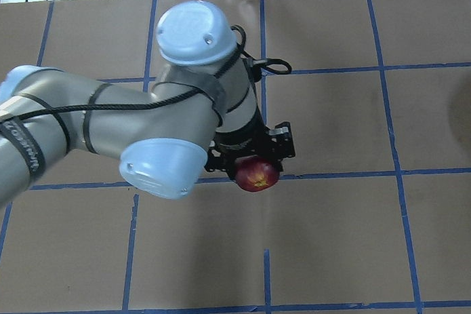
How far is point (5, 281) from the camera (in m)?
0.830
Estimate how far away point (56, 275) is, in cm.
83.0
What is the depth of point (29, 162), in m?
0.416
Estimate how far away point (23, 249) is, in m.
0.854
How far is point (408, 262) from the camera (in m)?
0.805
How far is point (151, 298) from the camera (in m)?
0.801
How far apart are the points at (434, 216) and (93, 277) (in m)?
0.609
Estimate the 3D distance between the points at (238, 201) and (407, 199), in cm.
30.6
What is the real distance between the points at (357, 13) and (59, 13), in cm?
67.6
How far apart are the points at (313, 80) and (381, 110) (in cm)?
15.1
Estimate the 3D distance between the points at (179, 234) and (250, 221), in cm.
12.9
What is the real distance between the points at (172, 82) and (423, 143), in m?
0.588
